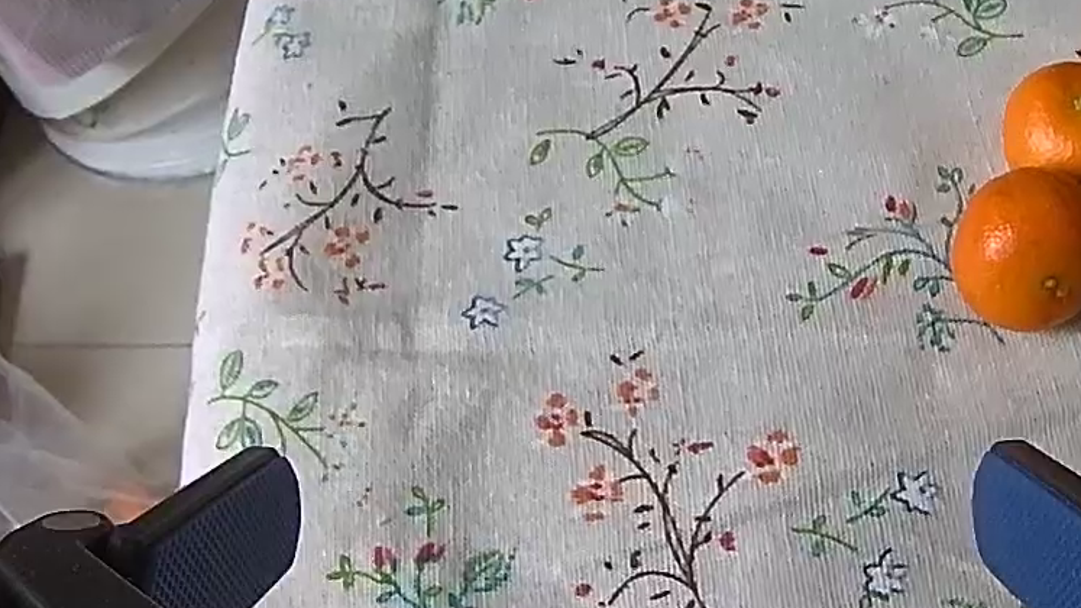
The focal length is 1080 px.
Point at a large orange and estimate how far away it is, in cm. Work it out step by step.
Position in the image: (1026, 245)
Opposite edges: (1028, 168), (1028, 329)
Size in pixels = 329 - 168 = 161 px
Real size ≈ 3.2 cm
Distance from the camera = focal length · real size / size in pixels = 1080 · 3.2 / 161 = 21.5 cm
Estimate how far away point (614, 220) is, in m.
0.246
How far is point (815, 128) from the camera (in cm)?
25.1
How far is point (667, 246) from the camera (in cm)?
24.1
